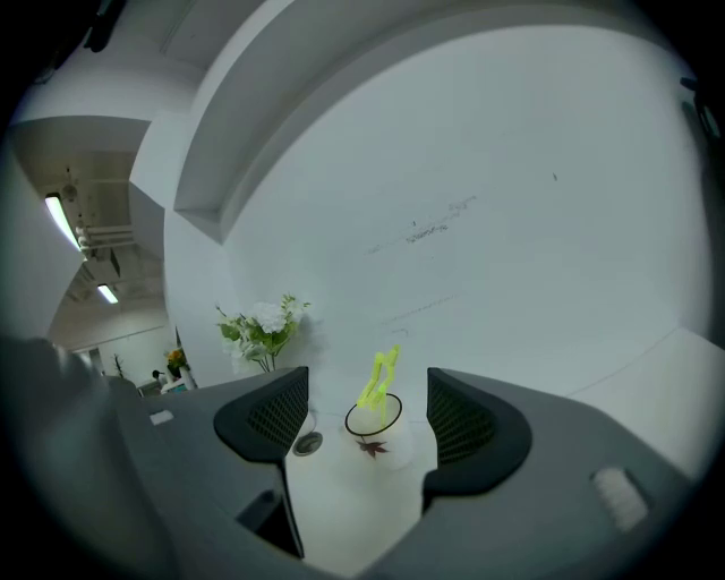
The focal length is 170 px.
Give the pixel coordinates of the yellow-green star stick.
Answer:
(377, 378)

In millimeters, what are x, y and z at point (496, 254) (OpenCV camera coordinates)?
(148, -37, 161)

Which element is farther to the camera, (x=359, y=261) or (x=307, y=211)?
(x=307, y=211)

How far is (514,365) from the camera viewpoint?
0.164 meters

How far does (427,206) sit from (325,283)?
0.190 meters

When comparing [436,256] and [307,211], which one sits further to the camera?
[307,211]

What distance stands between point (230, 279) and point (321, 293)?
404 mm

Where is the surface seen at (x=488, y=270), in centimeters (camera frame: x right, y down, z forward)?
(14.1, -1.9, 16.8)

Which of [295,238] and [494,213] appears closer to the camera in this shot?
[494,213]

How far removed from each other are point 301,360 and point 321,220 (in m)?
0.292

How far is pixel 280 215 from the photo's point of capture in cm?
30.8

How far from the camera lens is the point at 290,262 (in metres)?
0.312

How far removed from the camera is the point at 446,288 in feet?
0.637

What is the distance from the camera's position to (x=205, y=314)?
386 millimetres

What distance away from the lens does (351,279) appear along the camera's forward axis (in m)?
0.254

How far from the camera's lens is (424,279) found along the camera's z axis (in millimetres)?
205

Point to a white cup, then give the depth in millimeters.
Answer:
(384, 436), 166 millimeters

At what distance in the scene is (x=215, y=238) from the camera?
0.463 m

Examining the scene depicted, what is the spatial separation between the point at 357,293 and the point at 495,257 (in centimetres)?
18.7
